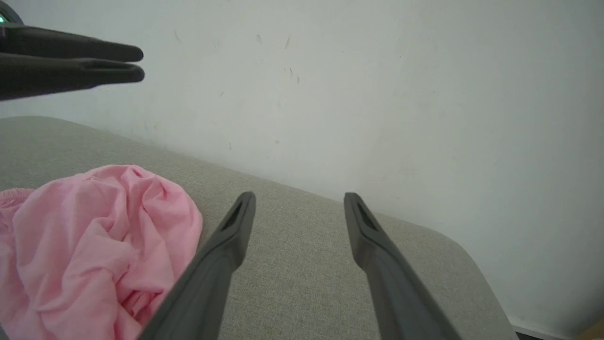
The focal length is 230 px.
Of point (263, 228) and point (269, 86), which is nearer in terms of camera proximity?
point (263, 228)

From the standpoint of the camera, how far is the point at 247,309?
229 millimetres

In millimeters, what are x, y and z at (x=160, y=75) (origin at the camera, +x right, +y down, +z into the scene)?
(-344, -231, 563)

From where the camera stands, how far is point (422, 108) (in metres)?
0.465

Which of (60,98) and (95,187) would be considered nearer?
(95,187)

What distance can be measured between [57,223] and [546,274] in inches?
36.38

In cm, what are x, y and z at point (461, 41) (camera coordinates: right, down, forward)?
(29.0, -23.0, 40.6)

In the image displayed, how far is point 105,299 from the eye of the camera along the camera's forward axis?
16.2cm

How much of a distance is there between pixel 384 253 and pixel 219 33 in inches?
21.99

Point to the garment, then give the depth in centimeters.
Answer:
(95,250), 19.3 centimeters

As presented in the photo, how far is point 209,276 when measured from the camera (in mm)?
68

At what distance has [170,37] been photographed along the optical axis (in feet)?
1.688

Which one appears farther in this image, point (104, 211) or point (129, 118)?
point (129, 118)

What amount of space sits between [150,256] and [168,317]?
0.696 feet

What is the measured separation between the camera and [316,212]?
0.407 metres

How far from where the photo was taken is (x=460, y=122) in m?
0.460

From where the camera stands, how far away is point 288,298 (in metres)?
0.247

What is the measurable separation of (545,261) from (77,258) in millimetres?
856
